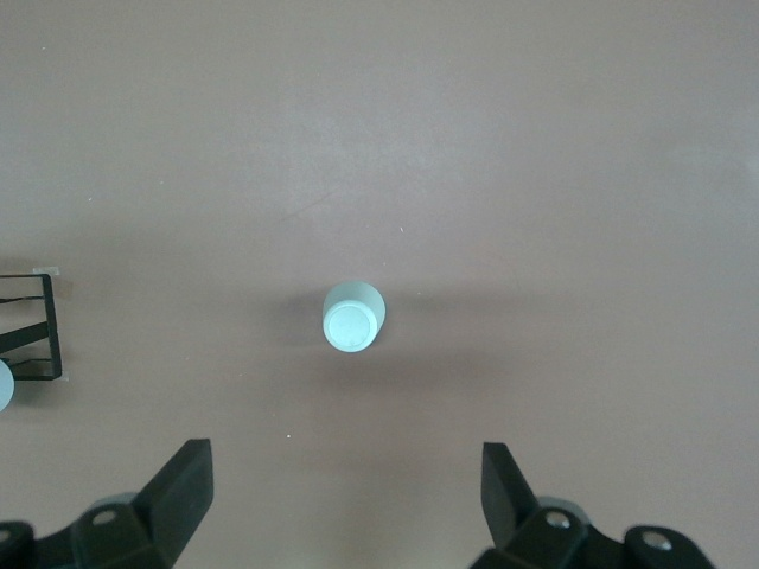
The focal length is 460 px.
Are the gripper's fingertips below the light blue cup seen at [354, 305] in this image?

Yes.

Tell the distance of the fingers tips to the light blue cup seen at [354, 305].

31.3 centimetres.

